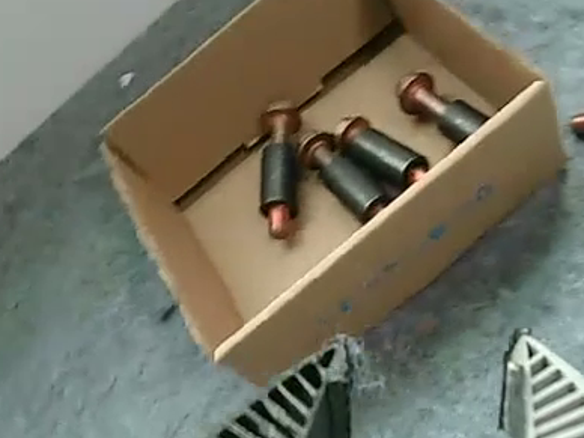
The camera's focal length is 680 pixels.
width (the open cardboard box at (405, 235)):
0.16 m
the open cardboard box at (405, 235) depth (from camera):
0.25 m
